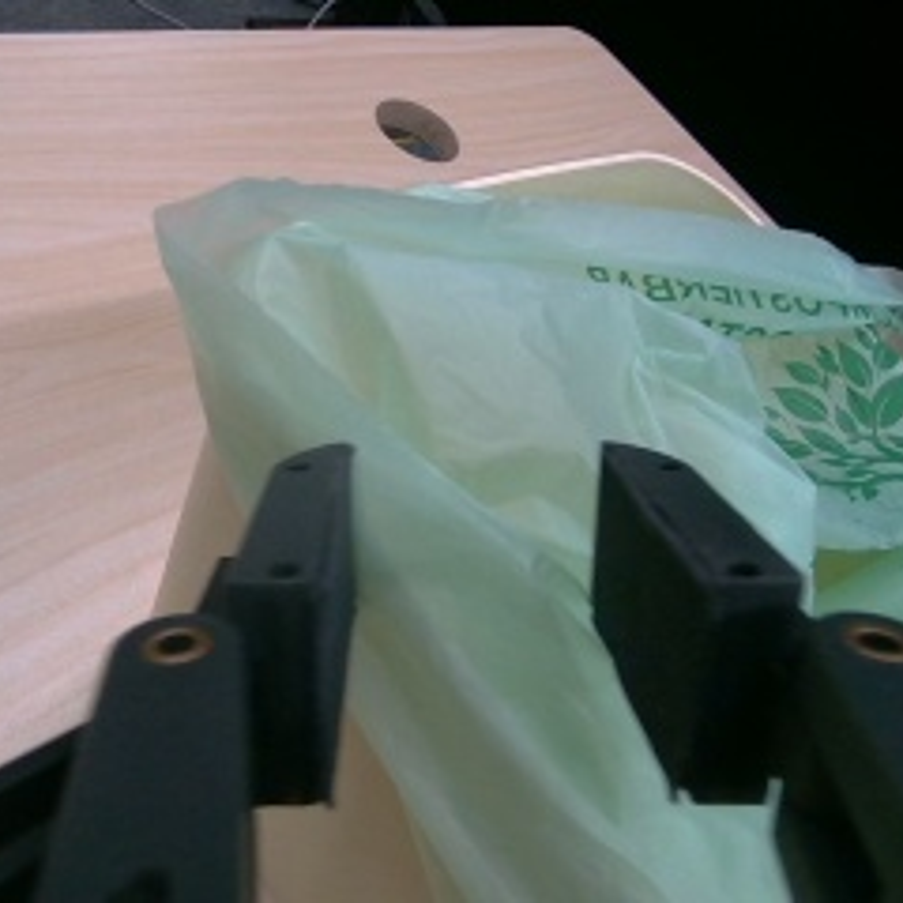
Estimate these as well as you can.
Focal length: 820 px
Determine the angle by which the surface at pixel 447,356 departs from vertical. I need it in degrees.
72 degrees

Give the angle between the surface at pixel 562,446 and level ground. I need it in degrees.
16 degrees

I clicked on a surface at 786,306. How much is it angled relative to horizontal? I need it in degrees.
51 degrees

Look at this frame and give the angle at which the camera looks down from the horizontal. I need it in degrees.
46 degrees

